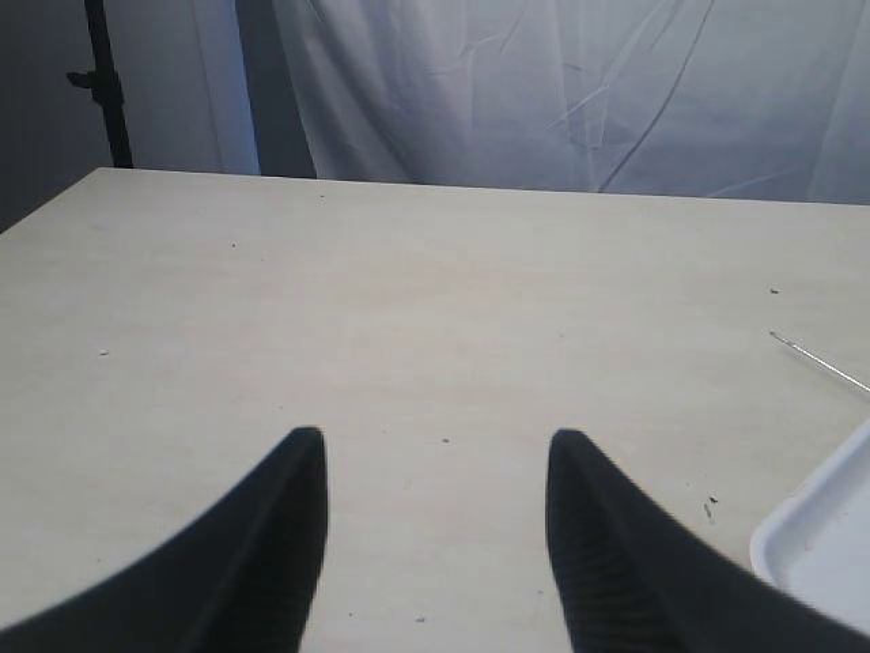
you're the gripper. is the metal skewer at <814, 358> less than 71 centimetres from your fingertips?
yes
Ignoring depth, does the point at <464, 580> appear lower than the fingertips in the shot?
yes
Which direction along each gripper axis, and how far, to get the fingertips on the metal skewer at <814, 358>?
24.2 centimetres right, then 11.7 centimetres down, then 28.9 centimetres forward
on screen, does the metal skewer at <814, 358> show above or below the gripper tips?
above
